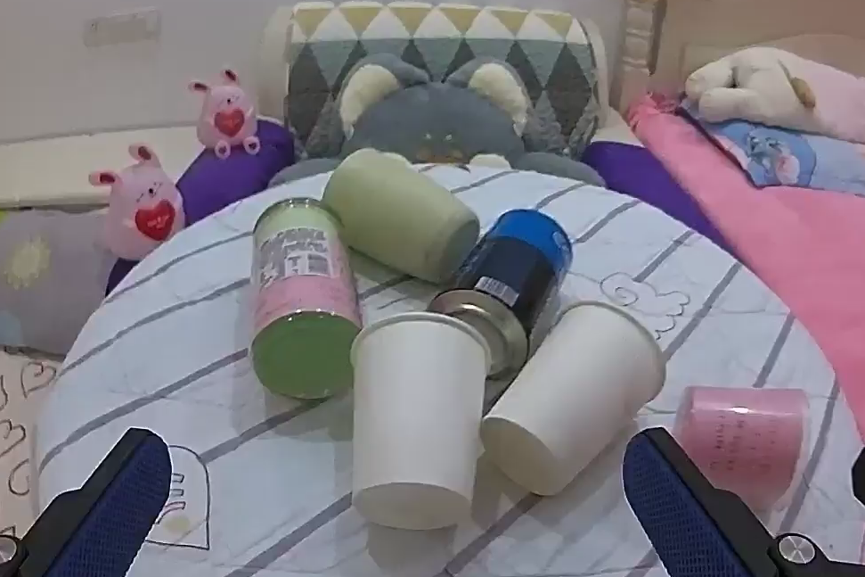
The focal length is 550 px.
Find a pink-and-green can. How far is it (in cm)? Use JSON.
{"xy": [303, 308], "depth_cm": 28.2}
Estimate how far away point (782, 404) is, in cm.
22.0
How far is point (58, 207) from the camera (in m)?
1.084
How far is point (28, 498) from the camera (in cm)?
65.9
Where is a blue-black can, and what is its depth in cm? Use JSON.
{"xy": [507, 276], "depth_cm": 31.7}
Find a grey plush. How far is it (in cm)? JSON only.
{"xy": [432, 126], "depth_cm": 97.8}
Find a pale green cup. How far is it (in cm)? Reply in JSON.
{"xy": [401, 215], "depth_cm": 38.8}
